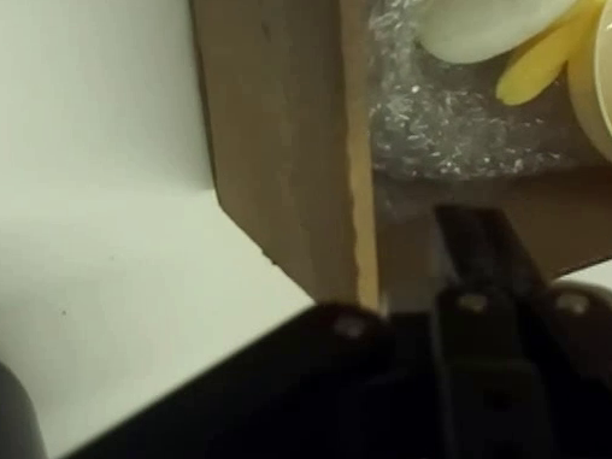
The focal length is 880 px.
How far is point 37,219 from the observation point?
0.305 meters

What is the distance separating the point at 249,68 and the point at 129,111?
0.068 metres

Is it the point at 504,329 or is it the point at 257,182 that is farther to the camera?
the point at 257,182

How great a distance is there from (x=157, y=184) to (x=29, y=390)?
9.1cm

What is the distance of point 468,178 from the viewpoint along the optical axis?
306 millimetres

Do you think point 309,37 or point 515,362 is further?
point 309,37

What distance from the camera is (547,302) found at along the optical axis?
0.427 ft

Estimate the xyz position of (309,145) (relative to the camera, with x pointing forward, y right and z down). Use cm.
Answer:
(22.1, 0.1, -2.1)

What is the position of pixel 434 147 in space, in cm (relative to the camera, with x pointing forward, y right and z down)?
(29.4, 4.3, -2.8)

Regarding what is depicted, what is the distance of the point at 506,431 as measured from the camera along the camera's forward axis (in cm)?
9.5

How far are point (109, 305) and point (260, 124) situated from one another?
4.43 inches

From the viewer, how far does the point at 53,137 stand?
0.970ft

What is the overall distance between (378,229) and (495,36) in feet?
0.240

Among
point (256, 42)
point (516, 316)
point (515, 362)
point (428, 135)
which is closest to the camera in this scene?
point (515, 362)

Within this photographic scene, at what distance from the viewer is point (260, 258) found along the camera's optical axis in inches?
13.81

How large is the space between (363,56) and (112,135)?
5.47 inches

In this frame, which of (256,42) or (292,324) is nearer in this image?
(292,324)

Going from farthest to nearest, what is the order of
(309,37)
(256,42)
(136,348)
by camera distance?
(136,348), (256,42), (309,37)

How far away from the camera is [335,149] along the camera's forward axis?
8.14 inches

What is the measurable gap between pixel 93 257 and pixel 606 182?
0.601 feet

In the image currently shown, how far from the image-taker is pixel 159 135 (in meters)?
0.311

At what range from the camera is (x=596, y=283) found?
46.1 centimetres

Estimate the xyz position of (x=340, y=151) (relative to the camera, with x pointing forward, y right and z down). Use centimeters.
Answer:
(20.3, 0.8, -1.8)
